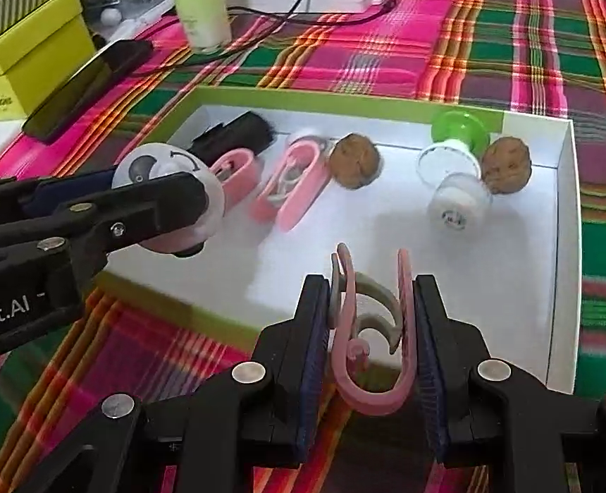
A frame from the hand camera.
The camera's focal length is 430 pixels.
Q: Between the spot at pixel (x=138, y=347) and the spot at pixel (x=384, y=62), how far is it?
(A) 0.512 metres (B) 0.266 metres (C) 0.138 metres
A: (B) 0.266 metres
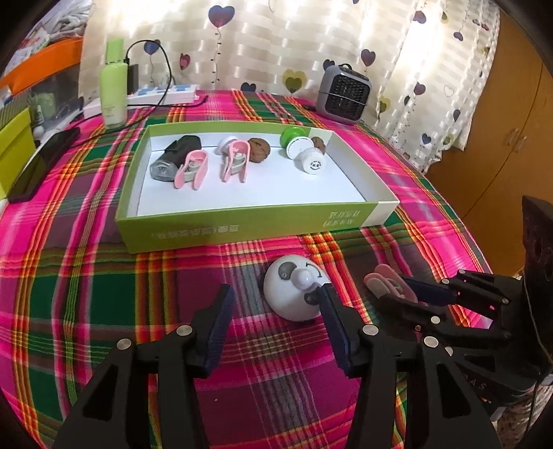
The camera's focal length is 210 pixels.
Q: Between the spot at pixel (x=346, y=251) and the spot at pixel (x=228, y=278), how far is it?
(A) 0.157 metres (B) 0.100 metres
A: (B) 0.100 metres
